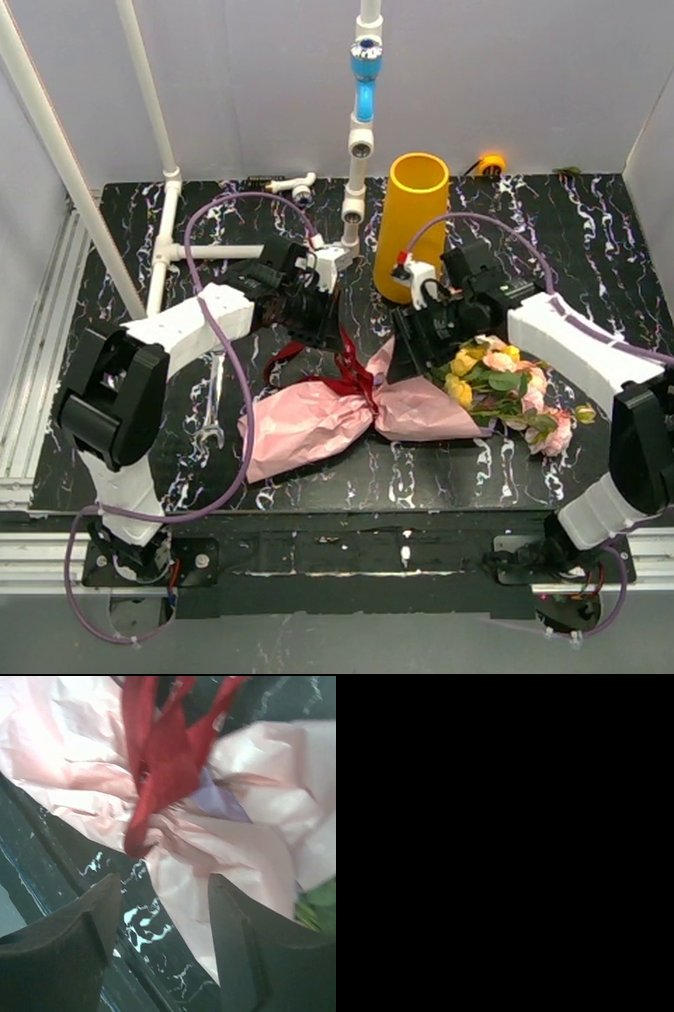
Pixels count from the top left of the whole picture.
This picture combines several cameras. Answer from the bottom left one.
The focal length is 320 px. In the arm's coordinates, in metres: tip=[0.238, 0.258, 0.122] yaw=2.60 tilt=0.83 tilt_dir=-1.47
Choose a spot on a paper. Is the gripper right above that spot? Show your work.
Paper: at (335, 769)
Going straight down, the gripper lands at: (200, 850)
Offset right in the image ~ 0.068 m
Offset up in the image ~ 0.049 m
Image right, in the arm's axes = (cos(yaw), sin(yaw)) = (cos(2.60), sin(2.60)) = (-0.857, 0.516)
Image up, in the arm's axes = (-sin(yaw), cos(yaw)) = (-0.516, -0.857)
Move = offset right * image right + offset up * image up = 0.068 * (-0.857, 0.516) + 0.049 * (-0.516, -0.857) = (-0.084, -0.007) m
Target = tip + move = (0.238, 0.258) + (-0.084, -0.007) = (0.154, 0.251) m
Distance to move = sqrt((-0.084)**2 + (-0.007)**2) = 0.084 m
Lined up (within 0.02 m)? 0.084 >= 0.02, so no
